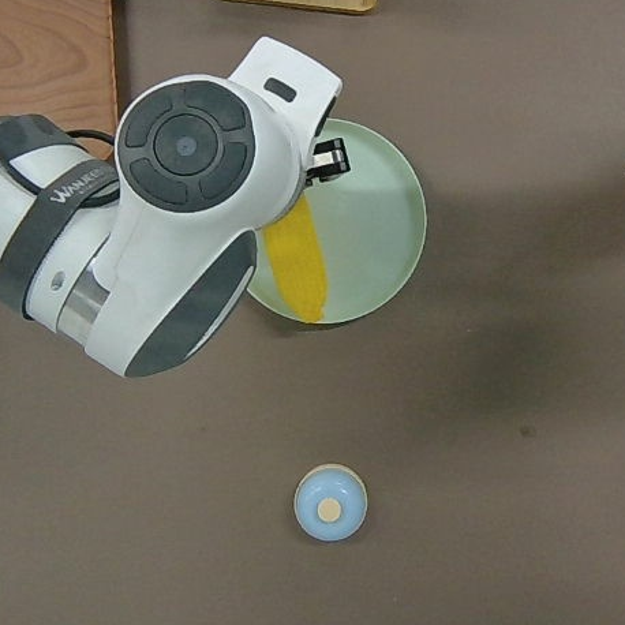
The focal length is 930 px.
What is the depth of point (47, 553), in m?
0.822
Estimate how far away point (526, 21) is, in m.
0.875
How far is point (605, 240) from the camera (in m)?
0.850
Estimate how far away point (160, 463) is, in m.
0.838
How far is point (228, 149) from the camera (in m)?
0.466
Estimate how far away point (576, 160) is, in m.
0.855
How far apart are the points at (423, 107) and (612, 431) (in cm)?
33.9
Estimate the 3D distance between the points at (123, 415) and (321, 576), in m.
0.226
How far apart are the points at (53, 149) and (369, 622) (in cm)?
52.6
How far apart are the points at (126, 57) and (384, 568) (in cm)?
51.7
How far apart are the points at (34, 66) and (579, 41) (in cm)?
50.3
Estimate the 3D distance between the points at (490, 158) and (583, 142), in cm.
8.8
